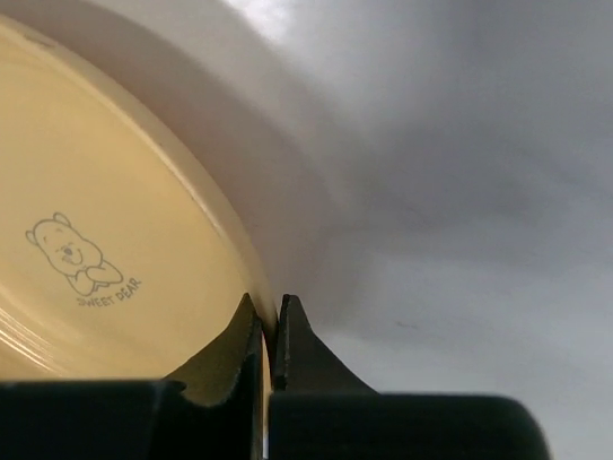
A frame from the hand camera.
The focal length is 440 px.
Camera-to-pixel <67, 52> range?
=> approx. 12.8 cm
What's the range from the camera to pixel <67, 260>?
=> approx. 18.4 cm
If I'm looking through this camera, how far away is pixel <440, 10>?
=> approx. 11.9 cm
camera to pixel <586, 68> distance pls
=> approx. 12.3 cm
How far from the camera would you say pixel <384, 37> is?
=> approx. 12.4 cm
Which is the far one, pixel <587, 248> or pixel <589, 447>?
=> pixel <589, 447>
